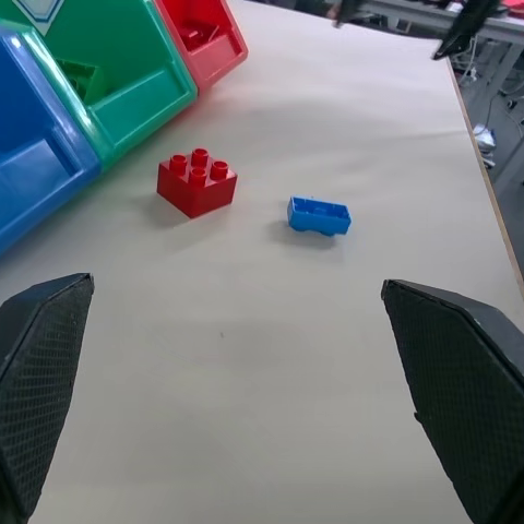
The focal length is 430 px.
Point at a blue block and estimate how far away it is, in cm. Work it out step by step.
Location: (318, 214)
Opposite edges: (287, 212), (351, 222)
Apparent span = √((351 - 287)² + (222 - 212)²) = 65 px
Physical span ≈ 3.3 cm
Depth = focal length · physical span / apparent span = 430 · 3.3 / 65 = 21.8 cm
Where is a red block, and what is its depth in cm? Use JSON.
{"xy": [195, 181], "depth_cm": 21.6}
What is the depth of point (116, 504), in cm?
11.4
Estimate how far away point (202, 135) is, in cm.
29.3
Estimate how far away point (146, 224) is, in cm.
21.6
